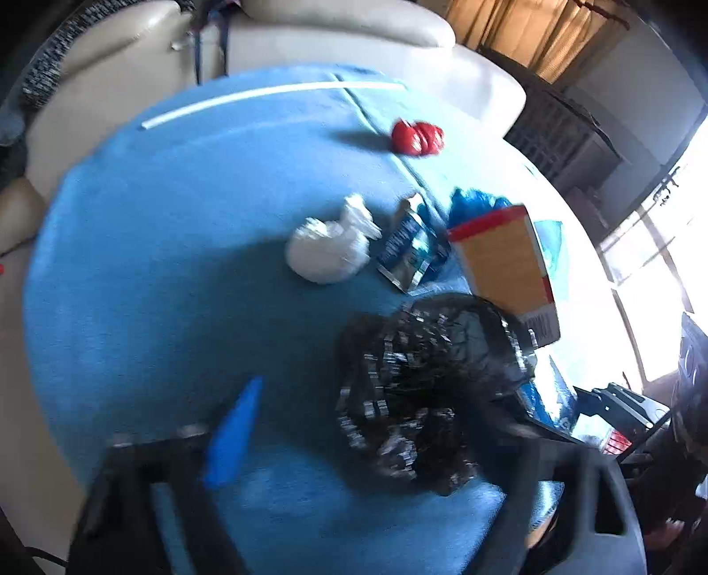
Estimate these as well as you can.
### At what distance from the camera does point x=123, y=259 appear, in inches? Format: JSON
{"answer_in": 6.1}

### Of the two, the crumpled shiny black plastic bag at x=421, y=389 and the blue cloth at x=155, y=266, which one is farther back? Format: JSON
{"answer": "blue cloth"}

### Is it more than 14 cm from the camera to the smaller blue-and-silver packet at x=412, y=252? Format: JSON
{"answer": true}

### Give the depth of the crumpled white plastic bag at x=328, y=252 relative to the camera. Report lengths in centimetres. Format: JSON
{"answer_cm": 16.1}

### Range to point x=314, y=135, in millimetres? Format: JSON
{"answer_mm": 288}

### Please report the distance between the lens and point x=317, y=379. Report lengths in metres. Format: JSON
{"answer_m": 0.154}

